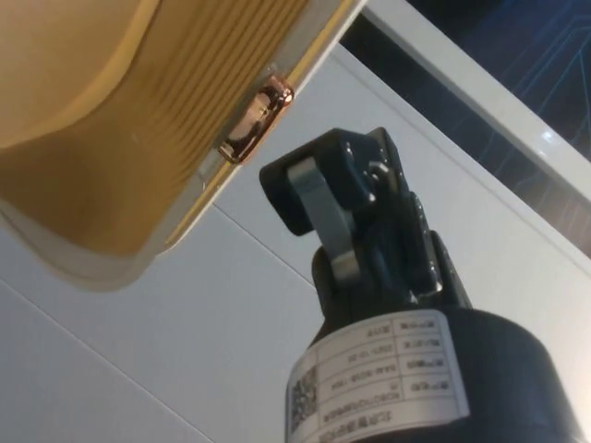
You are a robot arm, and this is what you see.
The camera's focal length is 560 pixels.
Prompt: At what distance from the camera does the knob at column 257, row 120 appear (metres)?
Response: 0.25 m

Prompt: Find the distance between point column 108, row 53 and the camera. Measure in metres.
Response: 0.36 m

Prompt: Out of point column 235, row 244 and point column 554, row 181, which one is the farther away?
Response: Point column 554, row 181

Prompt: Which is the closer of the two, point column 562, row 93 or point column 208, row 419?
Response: Point column 208, row 419

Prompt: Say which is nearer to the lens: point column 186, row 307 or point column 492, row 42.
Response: Point column 186, row 307

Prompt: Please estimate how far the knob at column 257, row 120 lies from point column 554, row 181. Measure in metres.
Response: 1.79 m

